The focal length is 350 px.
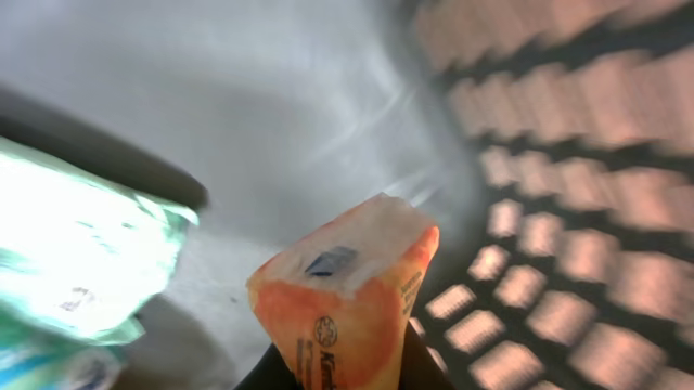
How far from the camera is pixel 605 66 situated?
0.091 meters

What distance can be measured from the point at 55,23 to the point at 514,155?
199 mm

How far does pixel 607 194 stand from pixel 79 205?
0.199 meters

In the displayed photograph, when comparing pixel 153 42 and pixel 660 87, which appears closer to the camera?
pixel 660 87

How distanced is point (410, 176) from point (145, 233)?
13.1 cm

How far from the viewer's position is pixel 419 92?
0.576ft

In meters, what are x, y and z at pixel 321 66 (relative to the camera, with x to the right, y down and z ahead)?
(-0.013, -0.062, 0.168)

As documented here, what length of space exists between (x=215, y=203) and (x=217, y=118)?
0.042 meters

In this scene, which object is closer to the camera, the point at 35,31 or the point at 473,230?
the point at 35,31

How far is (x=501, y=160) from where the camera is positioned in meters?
0.161

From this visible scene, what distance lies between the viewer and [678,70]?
7.8 centimetres

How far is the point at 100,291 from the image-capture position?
157 mm

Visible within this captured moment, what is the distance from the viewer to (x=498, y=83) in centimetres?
13.1

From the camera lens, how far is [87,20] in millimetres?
145

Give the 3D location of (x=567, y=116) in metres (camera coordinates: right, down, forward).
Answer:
(0.070, -0.025, 0.112)

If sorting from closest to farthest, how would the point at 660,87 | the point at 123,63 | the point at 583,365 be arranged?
the point at 660,87, the point at 583,365, the point at 123,63

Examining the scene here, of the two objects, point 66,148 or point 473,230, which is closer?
point 66,148

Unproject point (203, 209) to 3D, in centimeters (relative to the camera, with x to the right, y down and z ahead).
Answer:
(-7.3, 0.7, 17.7)

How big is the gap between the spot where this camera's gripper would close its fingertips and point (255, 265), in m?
0.106

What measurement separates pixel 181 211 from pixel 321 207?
0.068 m

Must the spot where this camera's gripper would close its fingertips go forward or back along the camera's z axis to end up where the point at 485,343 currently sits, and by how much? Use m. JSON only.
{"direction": "forward", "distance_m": 0.061}

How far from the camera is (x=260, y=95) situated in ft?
0.549

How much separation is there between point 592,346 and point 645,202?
5.7 cm

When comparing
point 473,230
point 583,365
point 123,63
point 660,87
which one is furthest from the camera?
point 473,230

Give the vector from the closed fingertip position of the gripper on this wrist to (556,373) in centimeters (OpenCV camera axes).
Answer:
(7.9, 3.3, 3.5)

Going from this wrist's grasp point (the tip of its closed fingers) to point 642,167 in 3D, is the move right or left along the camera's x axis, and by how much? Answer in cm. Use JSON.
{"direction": "right", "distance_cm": 8.5}

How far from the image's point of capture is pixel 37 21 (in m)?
0.142
